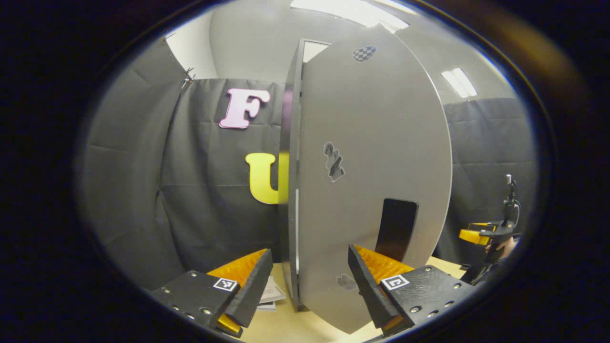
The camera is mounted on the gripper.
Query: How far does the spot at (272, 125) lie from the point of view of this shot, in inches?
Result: 36.9 inches
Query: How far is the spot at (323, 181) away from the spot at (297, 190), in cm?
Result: 8.5 centimeters
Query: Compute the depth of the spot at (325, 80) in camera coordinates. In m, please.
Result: 0.258 meters
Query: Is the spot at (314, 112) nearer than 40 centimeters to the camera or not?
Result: yes
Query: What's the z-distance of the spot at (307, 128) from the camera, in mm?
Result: 311 millimeters
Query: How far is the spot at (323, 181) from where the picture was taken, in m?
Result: 0.268 meters
